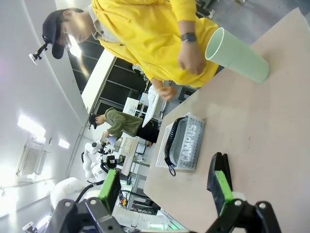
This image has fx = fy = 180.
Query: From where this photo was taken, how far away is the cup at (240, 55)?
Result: 344 mm
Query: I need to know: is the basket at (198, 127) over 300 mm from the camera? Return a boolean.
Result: true
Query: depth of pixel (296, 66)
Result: 274 mm
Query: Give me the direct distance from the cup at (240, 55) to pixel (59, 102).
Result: 3734 mm
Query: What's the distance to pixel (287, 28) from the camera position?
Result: 311 mm
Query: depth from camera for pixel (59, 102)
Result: 3326 mm
